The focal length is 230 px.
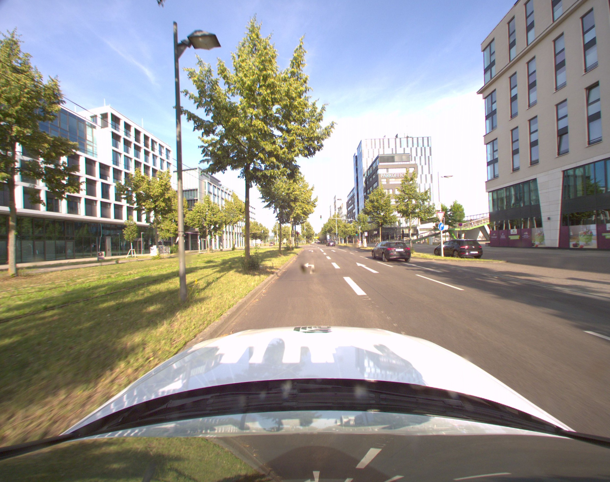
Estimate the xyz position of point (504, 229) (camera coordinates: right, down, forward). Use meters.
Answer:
(22.49, -1.12, 26.31)

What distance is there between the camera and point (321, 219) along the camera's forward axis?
145 ft

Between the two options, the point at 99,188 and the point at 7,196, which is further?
the point at 99,188

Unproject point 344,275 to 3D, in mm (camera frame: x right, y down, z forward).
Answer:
(1511, 1519, 9725)

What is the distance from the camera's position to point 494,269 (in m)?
10.8

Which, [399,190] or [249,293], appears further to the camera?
[399,190]

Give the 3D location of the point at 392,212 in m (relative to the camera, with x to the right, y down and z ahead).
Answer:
(10.65, -3.39, 29.25)

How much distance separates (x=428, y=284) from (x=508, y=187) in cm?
2687

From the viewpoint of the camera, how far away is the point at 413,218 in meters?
21.0

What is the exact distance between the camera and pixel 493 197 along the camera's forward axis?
27653mm

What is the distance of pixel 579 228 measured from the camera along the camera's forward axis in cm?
1884

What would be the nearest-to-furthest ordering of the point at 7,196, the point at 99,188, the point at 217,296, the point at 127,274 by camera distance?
the point at 217,296, the point at 127,274, the point at 7,196, the point at 99,188

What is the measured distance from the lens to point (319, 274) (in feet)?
33.6

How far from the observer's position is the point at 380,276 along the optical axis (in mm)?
9331

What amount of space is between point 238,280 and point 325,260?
9.94m

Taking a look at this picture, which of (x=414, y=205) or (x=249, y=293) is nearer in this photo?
(x=249, y=293)

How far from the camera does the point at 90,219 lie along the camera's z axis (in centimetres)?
3873

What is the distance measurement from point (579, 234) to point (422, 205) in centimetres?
1254

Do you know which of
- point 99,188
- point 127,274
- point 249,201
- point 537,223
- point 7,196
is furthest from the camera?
point 99,188

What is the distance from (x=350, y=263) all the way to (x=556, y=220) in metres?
20.5

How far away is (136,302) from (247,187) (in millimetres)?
6501

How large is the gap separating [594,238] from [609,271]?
499 inches

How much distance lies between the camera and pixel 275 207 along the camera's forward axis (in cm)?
2078
